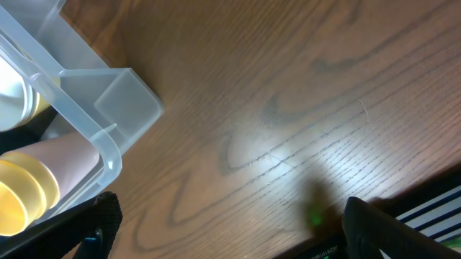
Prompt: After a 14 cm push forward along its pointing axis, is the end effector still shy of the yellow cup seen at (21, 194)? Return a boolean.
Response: False

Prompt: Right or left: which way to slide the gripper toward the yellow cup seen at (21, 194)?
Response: Left.

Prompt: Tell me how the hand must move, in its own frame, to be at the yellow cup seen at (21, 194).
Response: Left by 18.7 cm / down by 7.0 cm / forward by 9.2 cm.

